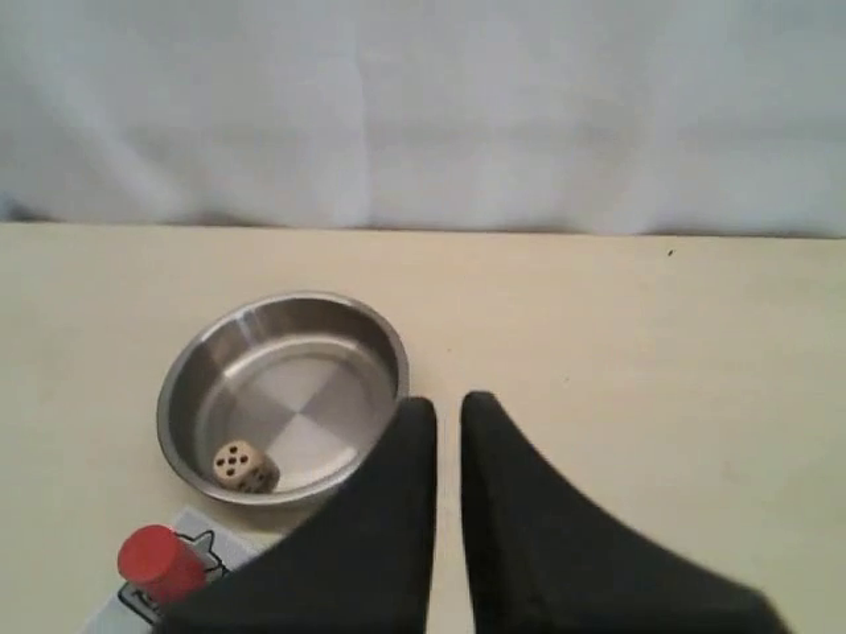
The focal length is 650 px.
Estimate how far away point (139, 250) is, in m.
0.639
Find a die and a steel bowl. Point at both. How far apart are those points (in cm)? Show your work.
Die: at (242, 468), depth ≈ 43.8 cm
Steel bowl: at (298, 375), depth ≈ 52.2 cm
Difference in the image plane ≈ 5.5 cm
Depth difference = 52.2 − 43.8 = 8.4 cm
Straight-line distance = √(difference in the image plane² + depth difference²) = √(5.5² + 8.4²) = 10.0 cm
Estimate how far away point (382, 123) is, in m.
0.543
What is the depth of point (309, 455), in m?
0.476
